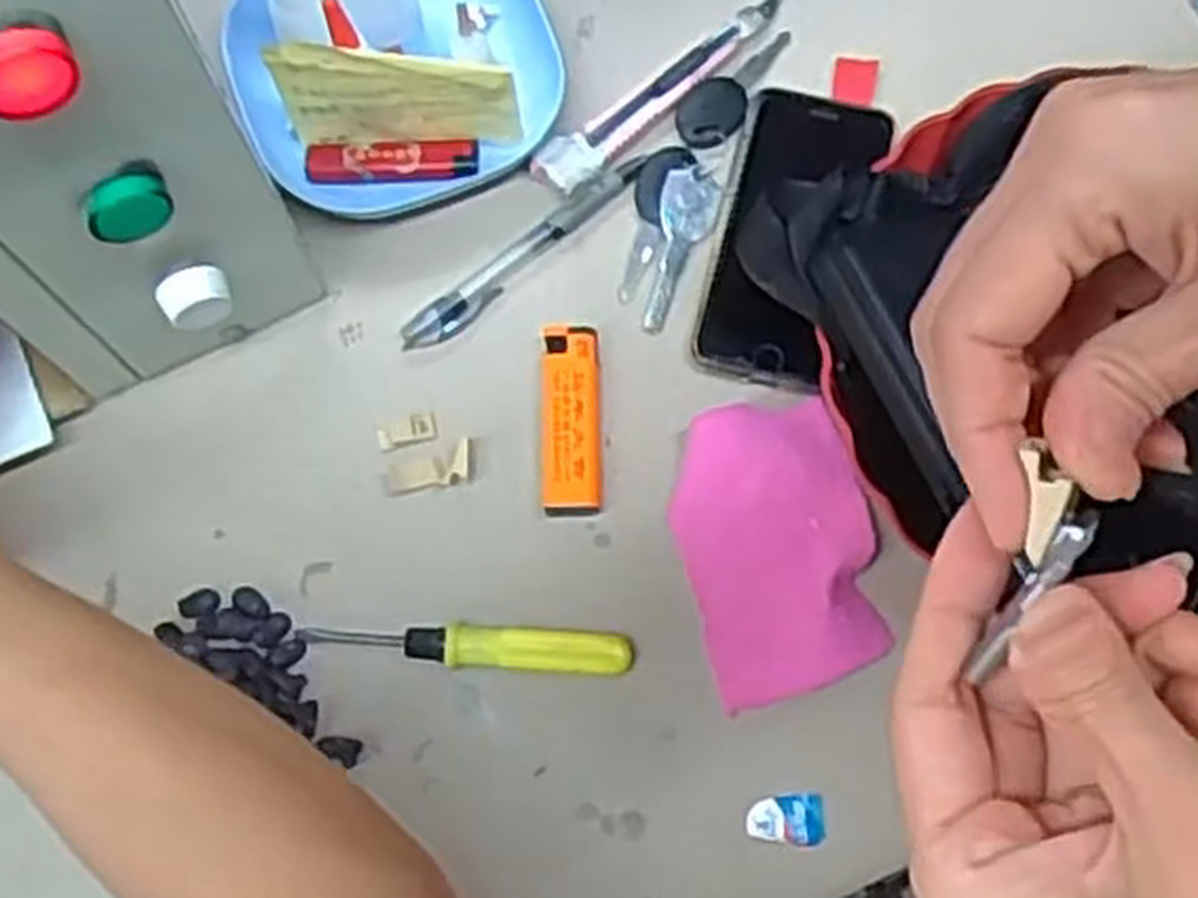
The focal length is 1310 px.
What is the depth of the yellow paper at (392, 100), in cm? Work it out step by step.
Opposite edges: (279, 94), (517, 95)
Actual span across the line of sight ≈ 9.9 cm
Span in pixels = √((517 - 279)² + (95 - 94)²) = 238 px
Depth = focal length × actual span / span in pixels = 1310 × 9.9 / 238 = 54.5 cm
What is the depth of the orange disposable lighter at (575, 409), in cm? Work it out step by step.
Opposite edges: (571, 324), (571, 516)
Actual span across the line of sight ≈ 8.0 cm
Span in pixels = 516 - 324 = 192 px
Depth = focal length × actual span / span in pixels = 1310 × 8.0 / 192 = 54.6 cm
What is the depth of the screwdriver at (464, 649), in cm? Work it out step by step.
Opposite edges: (297, 638), (635, 655)
Actual span across the line of sight ≈ 13.6 cm
Span in pixels = √((635 - 297)² + (655 - 638)²) = 338 px
Depth = focal length × actual span / span in pixels = 1310 × 13.6 / 338 = 52.7 cm
